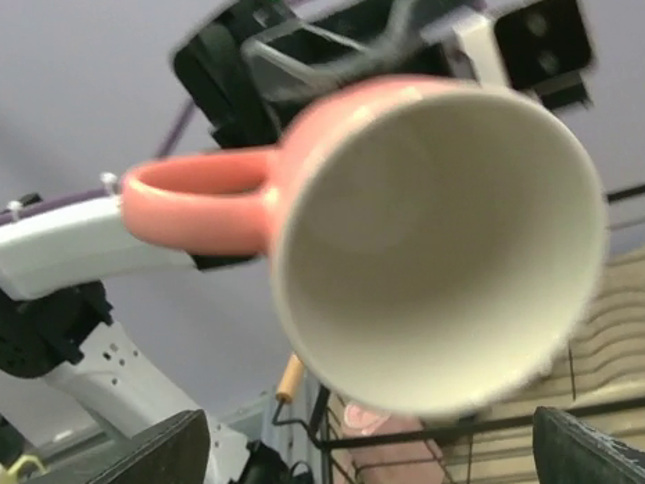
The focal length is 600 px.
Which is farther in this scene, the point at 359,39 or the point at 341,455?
the point at 341,455

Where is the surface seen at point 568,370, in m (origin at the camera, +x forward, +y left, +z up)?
(0.682, -0.290, -0.152)

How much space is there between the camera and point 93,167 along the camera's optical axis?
769mm

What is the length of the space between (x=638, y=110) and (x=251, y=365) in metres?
0.650

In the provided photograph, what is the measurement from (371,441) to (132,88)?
0.482 m

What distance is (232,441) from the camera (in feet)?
1.979

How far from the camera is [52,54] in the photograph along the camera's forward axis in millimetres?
707

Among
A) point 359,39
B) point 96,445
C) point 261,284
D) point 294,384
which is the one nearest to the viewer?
point 359,39

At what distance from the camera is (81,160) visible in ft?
2.508

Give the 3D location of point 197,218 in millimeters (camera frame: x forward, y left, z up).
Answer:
(174, 35, 6)

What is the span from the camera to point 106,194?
43.5 centimetres

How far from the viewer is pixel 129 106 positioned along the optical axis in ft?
2.412

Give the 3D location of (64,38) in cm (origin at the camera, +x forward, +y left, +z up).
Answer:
(69.9, 28.4, 22.6)

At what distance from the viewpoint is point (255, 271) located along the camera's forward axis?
33.28 inches

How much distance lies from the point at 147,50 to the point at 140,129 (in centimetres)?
9.4

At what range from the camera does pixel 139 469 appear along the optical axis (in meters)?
0.103

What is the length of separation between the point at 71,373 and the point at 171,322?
14.49 inches

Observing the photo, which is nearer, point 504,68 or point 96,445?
point 504,68

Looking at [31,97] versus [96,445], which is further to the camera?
[96,445]

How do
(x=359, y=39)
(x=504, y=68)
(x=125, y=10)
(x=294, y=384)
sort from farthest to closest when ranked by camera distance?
(x=125, y=10) → (x=294, y=384) → (x=504, y=68) → (x=359, y=39)

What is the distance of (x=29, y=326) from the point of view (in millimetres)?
483

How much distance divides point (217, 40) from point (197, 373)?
702 mm

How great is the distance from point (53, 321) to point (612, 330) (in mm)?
606
